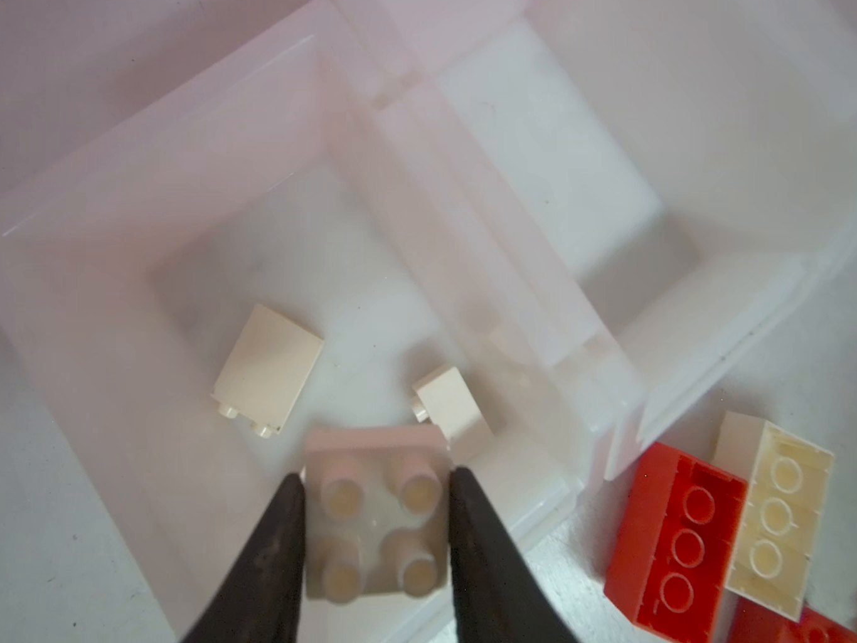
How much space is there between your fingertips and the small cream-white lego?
1.2 cm

